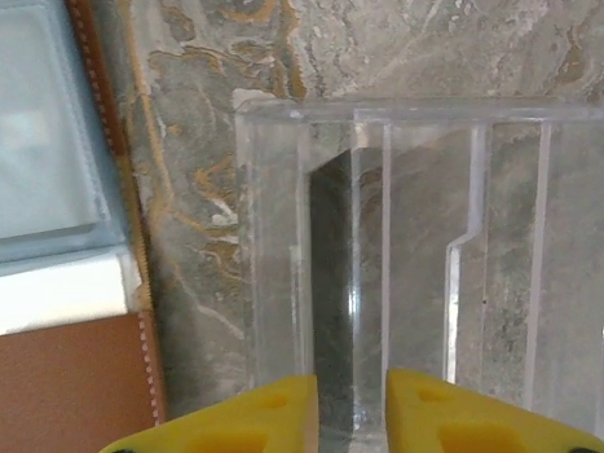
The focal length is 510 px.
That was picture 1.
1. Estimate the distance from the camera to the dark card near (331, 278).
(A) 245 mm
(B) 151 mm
(B)
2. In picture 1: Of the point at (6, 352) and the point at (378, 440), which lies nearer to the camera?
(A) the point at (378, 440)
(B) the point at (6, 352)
(B)
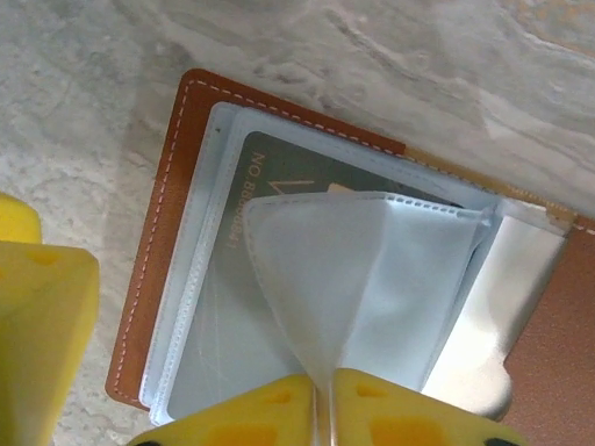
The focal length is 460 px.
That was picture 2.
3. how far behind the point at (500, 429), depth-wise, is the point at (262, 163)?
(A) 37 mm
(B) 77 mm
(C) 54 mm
(C)
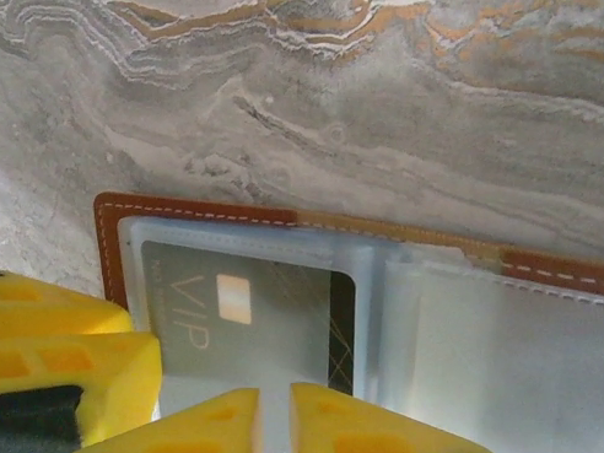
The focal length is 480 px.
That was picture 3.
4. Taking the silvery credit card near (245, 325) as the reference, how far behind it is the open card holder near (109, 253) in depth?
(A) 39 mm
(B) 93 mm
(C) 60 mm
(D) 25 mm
(D)
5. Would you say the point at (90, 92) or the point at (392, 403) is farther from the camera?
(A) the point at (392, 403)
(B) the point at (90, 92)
(B)
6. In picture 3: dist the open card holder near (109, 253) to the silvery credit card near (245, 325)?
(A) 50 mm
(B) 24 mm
(A)
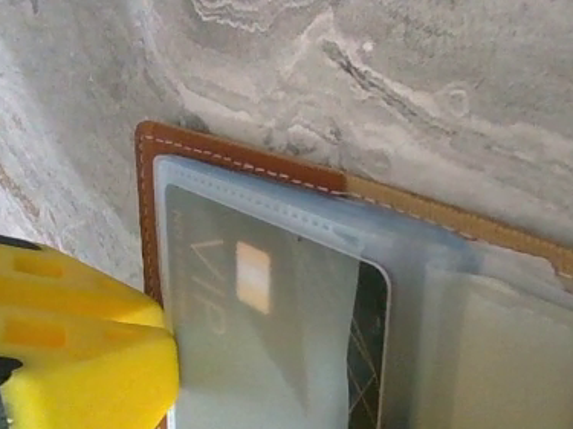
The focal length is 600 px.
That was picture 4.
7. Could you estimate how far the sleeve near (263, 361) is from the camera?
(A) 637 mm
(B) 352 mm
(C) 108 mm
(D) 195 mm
(C)
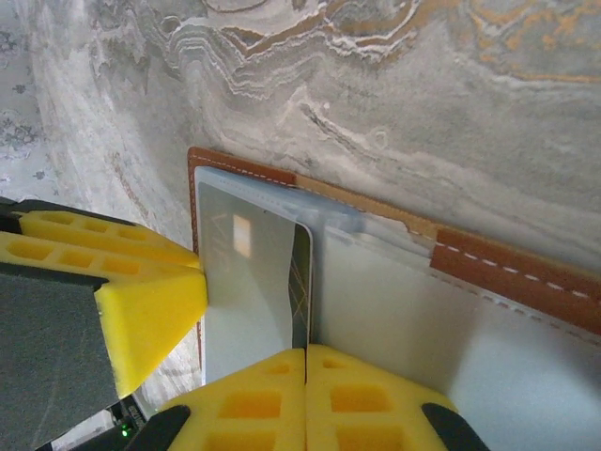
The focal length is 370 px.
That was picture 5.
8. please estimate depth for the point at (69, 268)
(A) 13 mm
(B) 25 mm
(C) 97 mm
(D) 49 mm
(C)
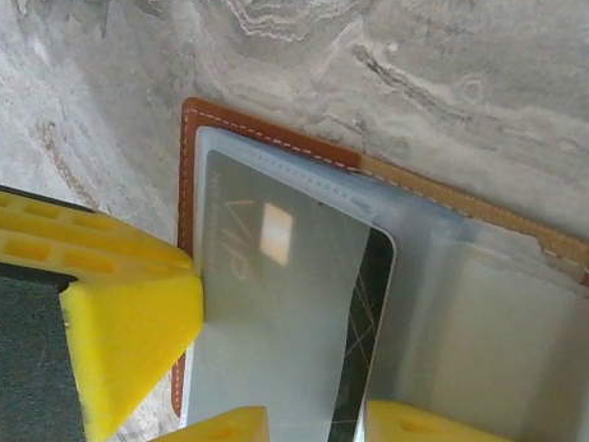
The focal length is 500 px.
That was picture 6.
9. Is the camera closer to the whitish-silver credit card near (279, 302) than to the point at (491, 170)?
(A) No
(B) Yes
(A)
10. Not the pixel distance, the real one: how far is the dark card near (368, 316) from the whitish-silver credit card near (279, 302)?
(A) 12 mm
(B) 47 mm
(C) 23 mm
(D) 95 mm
(C)
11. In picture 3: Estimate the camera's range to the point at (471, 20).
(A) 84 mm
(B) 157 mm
(A)
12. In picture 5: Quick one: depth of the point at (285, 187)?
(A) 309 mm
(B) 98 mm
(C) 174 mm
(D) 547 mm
(B)
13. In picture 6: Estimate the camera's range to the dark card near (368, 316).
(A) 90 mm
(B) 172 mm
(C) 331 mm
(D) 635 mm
(A)
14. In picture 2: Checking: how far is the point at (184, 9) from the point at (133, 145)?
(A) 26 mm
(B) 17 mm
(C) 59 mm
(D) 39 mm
(D)
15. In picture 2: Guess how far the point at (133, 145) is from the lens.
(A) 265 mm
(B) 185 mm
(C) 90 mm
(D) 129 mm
(D)
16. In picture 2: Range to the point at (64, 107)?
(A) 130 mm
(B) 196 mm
(A)
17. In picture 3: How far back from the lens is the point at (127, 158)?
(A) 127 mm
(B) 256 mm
(A)
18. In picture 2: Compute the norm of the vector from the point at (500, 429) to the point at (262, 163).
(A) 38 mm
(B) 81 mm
(B)
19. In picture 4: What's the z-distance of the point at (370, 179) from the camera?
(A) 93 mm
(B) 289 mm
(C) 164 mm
(A)
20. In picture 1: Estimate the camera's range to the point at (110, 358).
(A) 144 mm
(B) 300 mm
(A)
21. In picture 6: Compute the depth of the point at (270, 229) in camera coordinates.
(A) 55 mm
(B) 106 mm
(B)
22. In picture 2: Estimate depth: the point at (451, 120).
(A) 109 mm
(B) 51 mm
(A)
